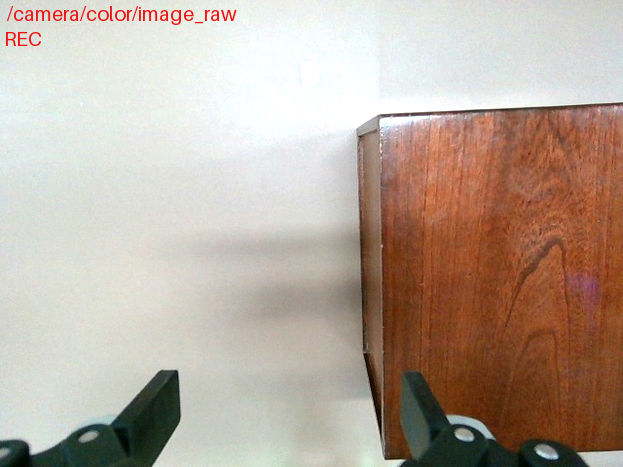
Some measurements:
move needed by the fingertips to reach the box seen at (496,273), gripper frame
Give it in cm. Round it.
18 cm to the right, 1 cm up and 18 cm forward.
